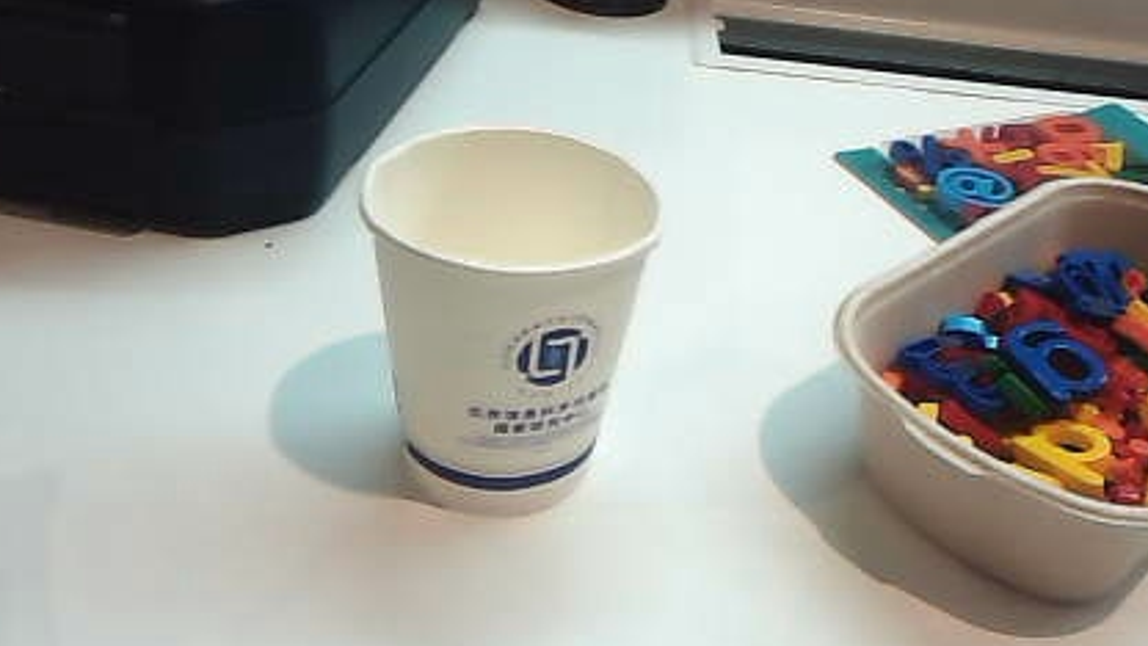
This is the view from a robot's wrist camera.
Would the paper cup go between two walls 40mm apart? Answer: Nope.
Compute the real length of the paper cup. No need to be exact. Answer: 101mm.
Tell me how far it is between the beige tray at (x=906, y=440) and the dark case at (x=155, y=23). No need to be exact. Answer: 259mm.
